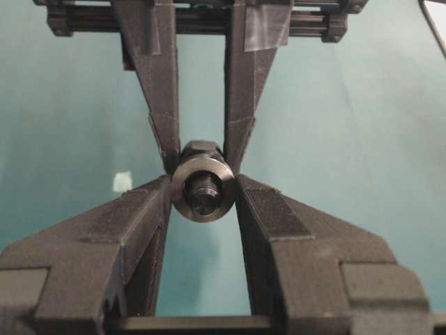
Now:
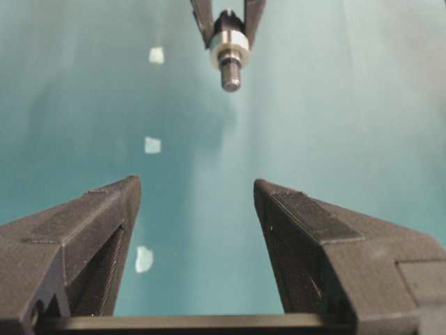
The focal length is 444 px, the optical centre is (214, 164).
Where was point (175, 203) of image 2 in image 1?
out of view
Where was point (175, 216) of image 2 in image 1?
out of view
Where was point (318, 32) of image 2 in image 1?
[332, 141]
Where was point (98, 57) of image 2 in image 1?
[25, 185]
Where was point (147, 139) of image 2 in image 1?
hidden
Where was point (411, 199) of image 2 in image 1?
out of view
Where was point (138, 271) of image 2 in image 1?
out of view
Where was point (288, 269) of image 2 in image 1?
on the gripper
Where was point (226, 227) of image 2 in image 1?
out of view
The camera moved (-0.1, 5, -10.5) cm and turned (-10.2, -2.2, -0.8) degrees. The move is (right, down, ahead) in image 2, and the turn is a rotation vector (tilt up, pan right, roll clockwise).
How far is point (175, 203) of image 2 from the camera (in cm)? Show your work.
In image 1: out of view, so can't triangulate
Depth by eye ~ 29.9 cm
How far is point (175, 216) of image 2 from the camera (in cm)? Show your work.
In image 1: out of view, so can't triangulate
Depth by eye ~ 29.5 cm
